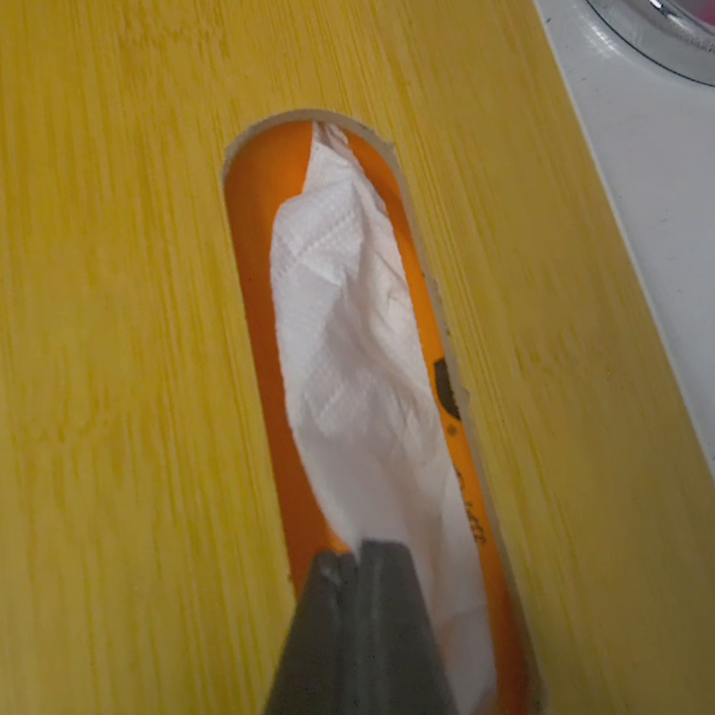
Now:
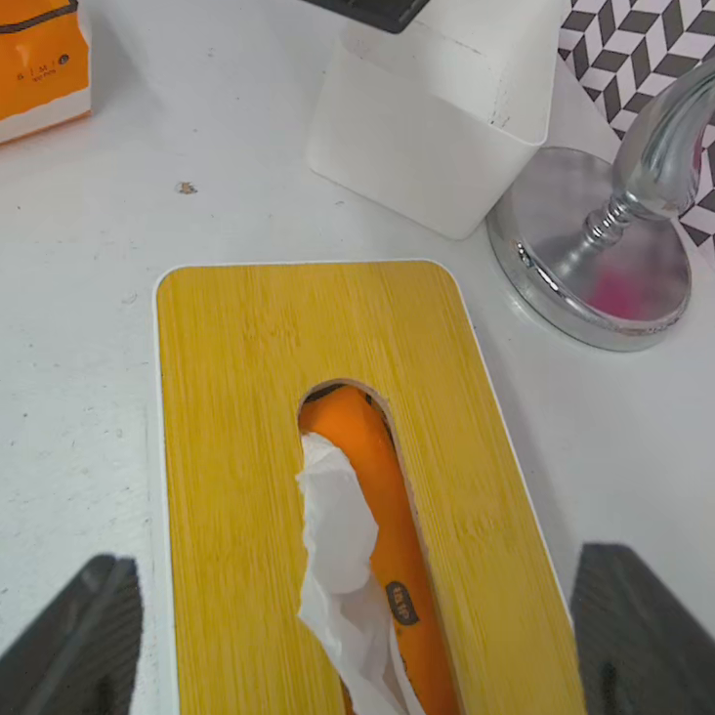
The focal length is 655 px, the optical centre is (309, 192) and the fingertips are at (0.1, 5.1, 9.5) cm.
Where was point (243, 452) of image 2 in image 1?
[116, 242]
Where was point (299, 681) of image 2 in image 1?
[223, 652]
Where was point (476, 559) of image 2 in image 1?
[553, 403]
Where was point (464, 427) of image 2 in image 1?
[535, 186]
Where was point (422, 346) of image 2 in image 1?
[455, 52]
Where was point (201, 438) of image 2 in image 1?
[38, 220]
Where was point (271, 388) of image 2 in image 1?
[171, 129]
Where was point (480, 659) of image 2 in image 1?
[562, 573]
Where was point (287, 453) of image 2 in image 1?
[202, 240]
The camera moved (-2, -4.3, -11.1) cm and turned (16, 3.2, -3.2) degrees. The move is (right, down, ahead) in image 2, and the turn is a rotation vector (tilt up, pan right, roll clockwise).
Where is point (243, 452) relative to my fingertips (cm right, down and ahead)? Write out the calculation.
Same point in image 1: (116, 242)
Lens distortion: small
Without the rotation = (116, 242) rotated by (-16, -3.2, 3.2) degrees = (54, 425)
Parallax in x = 54 − 243 = -189 px
Pixels from centre = 54 − 309 = -255 px
Depth = (focal length × move right − pixels from centre × move ahead) / parallax = (655 × (-2) − (-255) × (-11.1)) / (-189) = (-1310 − 2830.5) / (-189) = -4140.5 / (-189) = 21.9 cm
Right of the camera ≈ -2.2 cm
Down from the camera ≈ 8.1 cm
From the fingertips = (right, down, depth) − fingertips = (-2.2, 8.1, 21.9) − (0.1, 5.1, 9.5) = (-2.3, 3.0, 12.4) cm
Is that point where the fingertips would close? no
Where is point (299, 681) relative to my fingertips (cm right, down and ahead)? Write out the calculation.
Same point in image 1: (223, 652)
Lens distortion: small
Without the rotation = (223, 652) rotated by (-16, -3.2, 3.2) degrees = (113, 1003)
Parallax in y = 1003 − 681 = 322 px
Pixels from centre = 1003 − 192 = 811 px
Depth = (focal length × move down − pixels from centre × move ahead) / parallax = (655 × (-4.3) − 811 × (-11.1)) / 322 = (-2816.5 − (-9002.1)) / 322 = 6185.6 / 322 = 19.2 cm
Right of the camera ≈ -0.4 cm
Down from the camera ≈ 13.4 cm
From the fingertips = (right, down, depth) − fingertips = (-0.4, 13.4, 19.2) − (0.1, 5.1, 9.5) = (-0.5, 8.3, 9.7) cm
Is that point where the fingertips would close? no
